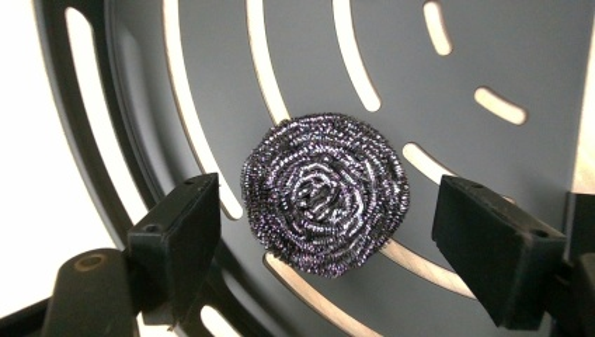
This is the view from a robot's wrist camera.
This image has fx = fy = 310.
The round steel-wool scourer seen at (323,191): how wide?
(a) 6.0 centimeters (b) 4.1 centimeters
(a)
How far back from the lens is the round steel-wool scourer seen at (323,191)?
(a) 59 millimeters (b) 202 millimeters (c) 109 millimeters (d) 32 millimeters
(c)
